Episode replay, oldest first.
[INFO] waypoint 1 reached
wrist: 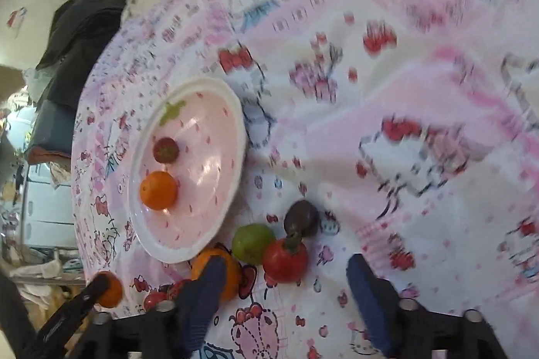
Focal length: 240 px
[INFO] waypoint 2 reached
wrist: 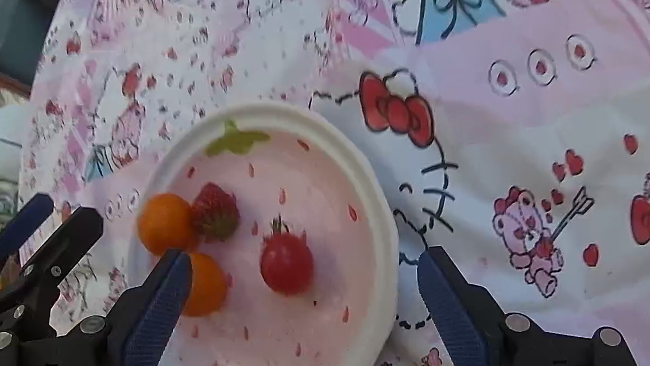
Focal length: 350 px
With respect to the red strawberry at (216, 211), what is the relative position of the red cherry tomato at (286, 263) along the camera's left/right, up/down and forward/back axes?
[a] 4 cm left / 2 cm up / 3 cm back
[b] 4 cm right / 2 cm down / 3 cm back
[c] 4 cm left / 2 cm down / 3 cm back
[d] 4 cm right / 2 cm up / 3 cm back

[b]

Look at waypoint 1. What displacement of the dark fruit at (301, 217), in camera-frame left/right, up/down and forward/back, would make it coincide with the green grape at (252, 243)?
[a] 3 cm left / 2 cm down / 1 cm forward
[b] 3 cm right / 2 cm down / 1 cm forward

[a]

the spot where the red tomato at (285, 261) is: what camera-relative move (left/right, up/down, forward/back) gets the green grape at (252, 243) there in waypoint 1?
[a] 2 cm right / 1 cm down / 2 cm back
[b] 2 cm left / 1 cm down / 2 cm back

[a]

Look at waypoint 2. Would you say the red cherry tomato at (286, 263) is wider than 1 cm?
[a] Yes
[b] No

[a]

